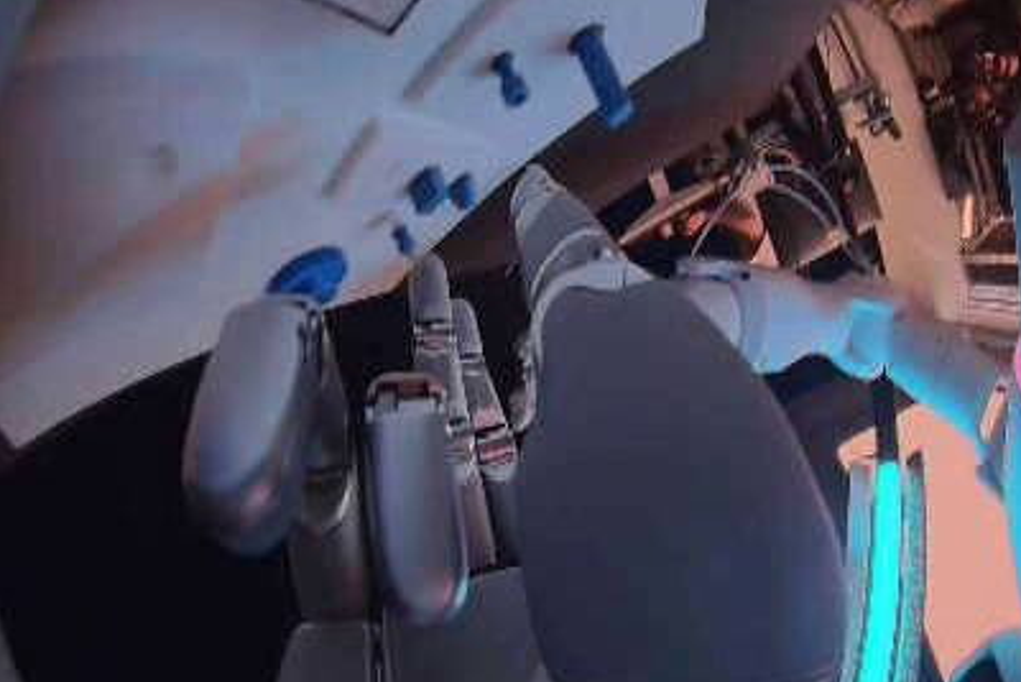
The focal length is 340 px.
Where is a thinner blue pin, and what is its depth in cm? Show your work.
Location: (616, 106)
Edge pixels: (583, 30), (619, 123)
Size in the image = √((619 − 583)² + (123 − 30)²) = 100 px
Real size ≈ 4.6 cm
Distance from the camera = focal length × real size / size in the image = 340 × 4.6 / 100 = 15.6 cm
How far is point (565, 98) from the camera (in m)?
0.210
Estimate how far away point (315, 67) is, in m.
0.090
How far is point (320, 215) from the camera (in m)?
0.170
